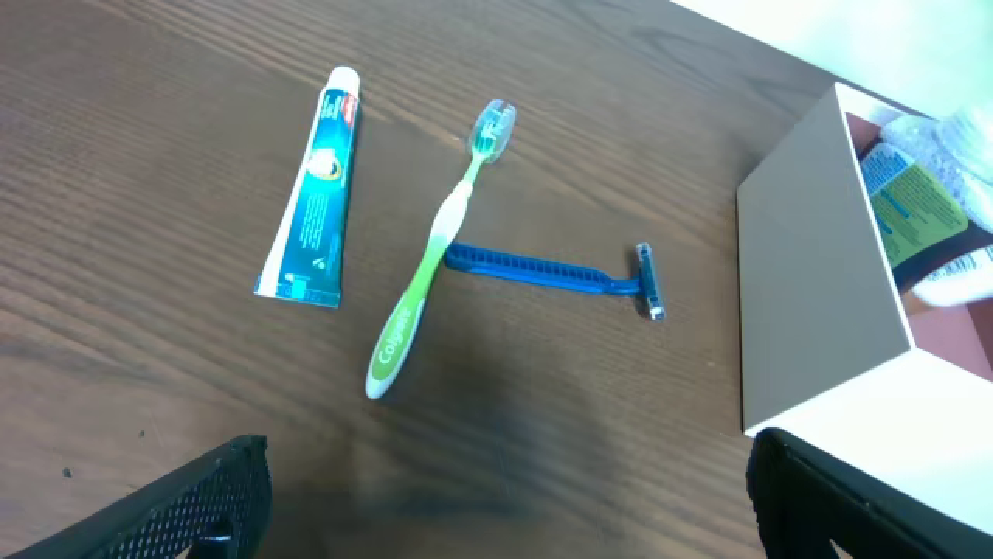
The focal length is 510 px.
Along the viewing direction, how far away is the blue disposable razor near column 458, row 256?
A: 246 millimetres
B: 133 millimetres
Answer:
A
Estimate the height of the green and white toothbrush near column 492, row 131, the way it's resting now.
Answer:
25 millimetres
